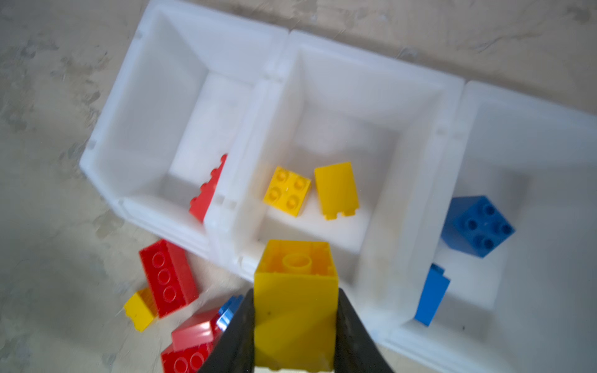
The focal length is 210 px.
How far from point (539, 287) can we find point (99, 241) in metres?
0.413

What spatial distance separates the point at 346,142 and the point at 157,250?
21.4 centimetres

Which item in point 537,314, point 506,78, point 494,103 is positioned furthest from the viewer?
point 506,78

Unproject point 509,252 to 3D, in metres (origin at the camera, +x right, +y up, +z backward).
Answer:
(0.191, -0.057, -0.187)

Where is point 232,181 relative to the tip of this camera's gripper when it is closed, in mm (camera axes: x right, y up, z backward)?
(-42, 52, -50)

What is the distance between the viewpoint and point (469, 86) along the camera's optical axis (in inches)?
5.19

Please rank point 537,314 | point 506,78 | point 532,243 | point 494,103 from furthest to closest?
point 506,78, point 532,243, point 537,314, point 494,103

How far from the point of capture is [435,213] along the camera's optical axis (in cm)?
12.7

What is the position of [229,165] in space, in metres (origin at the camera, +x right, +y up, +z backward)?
(-0.046, 0.012, -0.146)

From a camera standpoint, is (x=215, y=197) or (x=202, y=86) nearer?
(x=215, y=197)

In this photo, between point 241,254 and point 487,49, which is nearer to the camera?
point 241,254

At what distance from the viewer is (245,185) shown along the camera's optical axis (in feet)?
0.476

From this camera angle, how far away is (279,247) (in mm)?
96

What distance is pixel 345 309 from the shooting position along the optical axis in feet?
0.257

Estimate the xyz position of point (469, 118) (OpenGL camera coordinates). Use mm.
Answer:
(109, 38, -131)

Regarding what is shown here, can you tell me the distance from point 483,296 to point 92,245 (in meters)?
0.403

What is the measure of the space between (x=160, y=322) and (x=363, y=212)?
0.777 ft

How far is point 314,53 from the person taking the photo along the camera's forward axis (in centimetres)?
15.0

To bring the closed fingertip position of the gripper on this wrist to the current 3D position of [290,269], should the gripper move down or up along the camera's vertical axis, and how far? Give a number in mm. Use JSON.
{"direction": "up", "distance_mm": 19}

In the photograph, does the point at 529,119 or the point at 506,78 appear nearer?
the point at 529,119

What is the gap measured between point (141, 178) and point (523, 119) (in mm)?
308

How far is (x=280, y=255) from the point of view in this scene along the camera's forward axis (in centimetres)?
9.1

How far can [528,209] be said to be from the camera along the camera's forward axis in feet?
0.606

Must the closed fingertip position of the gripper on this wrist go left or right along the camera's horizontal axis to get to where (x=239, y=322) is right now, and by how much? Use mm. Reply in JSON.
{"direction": "left", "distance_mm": 18}

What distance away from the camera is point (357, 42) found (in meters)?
0.228

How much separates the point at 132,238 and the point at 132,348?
106 mm

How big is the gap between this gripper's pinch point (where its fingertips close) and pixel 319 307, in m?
0.022
